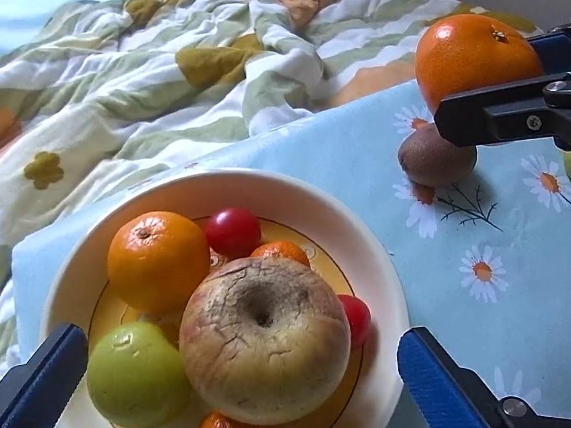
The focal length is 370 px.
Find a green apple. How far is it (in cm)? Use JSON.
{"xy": [139, 386], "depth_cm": 14.7}
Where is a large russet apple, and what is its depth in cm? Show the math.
Position in the image: (265, 332)
Edge pixels: (179, 341), (350, 341)
Span in pixels = 350 − 179 = 171 px
Physical span ≈ 6.7 cm
Depth = focal length × physical span ÷ span in pixels = 370 × 6.7 ÷ 171 = 14.5 cm
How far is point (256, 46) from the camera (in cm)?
68.4
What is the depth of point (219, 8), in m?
0.818
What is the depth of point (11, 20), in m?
0.984
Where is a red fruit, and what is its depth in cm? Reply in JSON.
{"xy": [358, 314], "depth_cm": 17.7}
